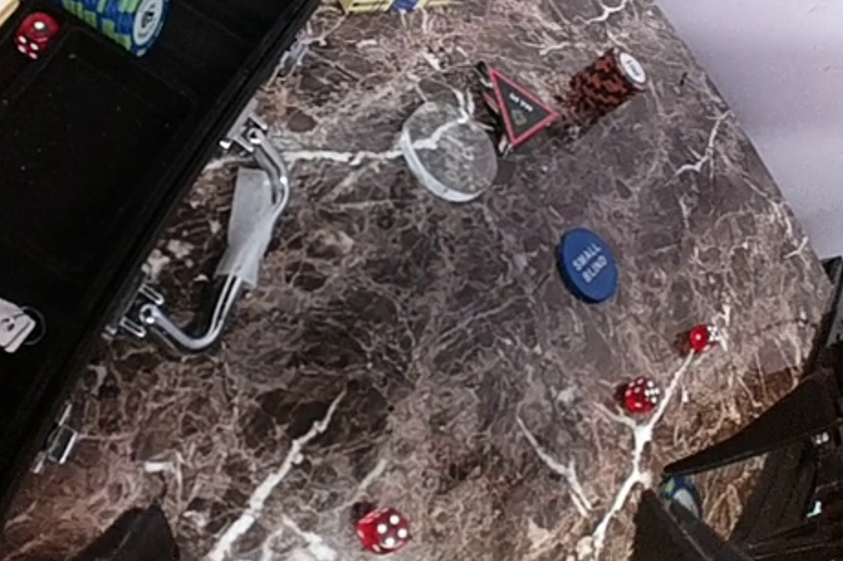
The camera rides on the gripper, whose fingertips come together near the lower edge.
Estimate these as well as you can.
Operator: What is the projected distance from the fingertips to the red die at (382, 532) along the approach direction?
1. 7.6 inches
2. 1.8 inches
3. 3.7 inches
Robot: 3
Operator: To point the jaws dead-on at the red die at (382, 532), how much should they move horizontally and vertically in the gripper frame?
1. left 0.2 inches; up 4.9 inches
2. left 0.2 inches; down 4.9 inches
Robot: 2
